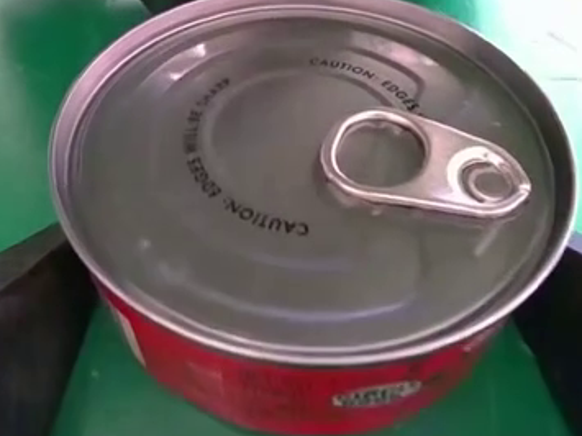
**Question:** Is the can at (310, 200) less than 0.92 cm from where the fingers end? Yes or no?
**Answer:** No.

